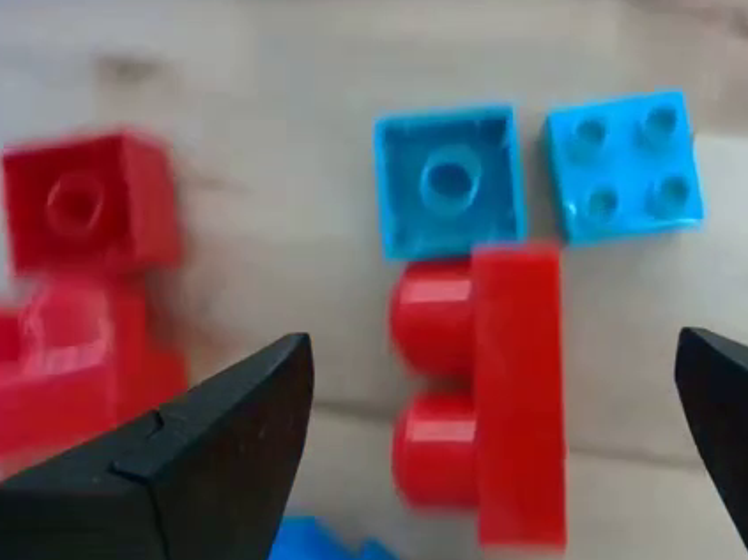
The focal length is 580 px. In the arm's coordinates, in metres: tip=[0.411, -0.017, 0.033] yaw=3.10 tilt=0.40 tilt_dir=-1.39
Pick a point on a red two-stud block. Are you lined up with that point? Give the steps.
Red two-stud block: pixel (474, 310)
Where the gripper would land: (509, 359)
Offset right in the picture: about -0.007 m
Offset up in the picture: about 0.011 m
Picture right, in the arm's axes = (cos(yaw), sin(yaw)) = (cos(3.10), sin(3.10)) = (-0.999, 0.042)
Picture up, in the arm's axes = (-sin(yaw), cos(yaw)) = (-0.042, -0.999)
Move = offset right * picture right + offset up * picture up = -0.007 * (-0.999, 0.042) + 0.011 * (-0.042, -0.999) = (0.007, -0.011) m
Target = tip + move = (0.411, -0.017) + (0.007, -0.011) = (0.418, -0.028) m
Distance to move = sqrt(0.007^2 + (-0.011)^2) = 0.013 m
Lined up (within 0.02 m)? 0.013 < 0.02, so yes
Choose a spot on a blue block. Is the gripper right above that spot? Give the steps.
Blue block: pixel (446, 152)
Where the gripper would land: (509, 359)
Offset right in the picture: about -0.015 m
Offset up in the picture: about 0.046 m
Picture right, in the arm's axes = (cos(yaw), sin(yaw)) = (cos(3.10), sin(3.10)) = (-0.999, 0.042)
Picture up, in the arm's axes = (-sin(yaw), cos(yaw)) = (-0.042, -0.999)
Move = offset right * picture right + offset up * picture up = -0.015 * (-0.999, 0.042) + 0.046 * (-0.042, -0.999) = (0.013, -0.047) m
Target = tip + move = (0.411, -0.017) + (0.013, -0.047) = (0.424, -0.064) m
Distance to move = sqrt(0.013^2 + (-0.047)^2) = 0.049 m
Lined up (within 0.02 m)? 0.049 >= 0.02, so no
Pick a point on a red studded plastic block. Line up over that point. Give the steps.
Red studded plastic block: pixel (89, 186)
Where the gripper would land: (509, 359)
Offset right in the picture: about -0.099 m
Offset up in the picture: about 0.039 m
Picture right, in the arm's axes = (cos(yaw), sin(yaw)) = (cos(3.10), sin(3.10)) = (-0.999, 0.042)
Picture up, in the arm's axes = (-sin(yaw), cos(yaw)) = (-0.042, -0.999)
Move = offset right * picture right + offset up * picture up = -0.099 * (-0.999, 0.042) + 0.039 * (-0.042, -0.999) = (0.097, -0.043) m
Target = tip + move = (0.411, -0.017) + (0.097, -0.043) = (0.508, -0.060) m
Distance to move = sqrt(0.097^2 + (-0.043)^2) = 0.106 m
Lined up before moving (within 0.02 m)? 0.106 >= 0.02, so no
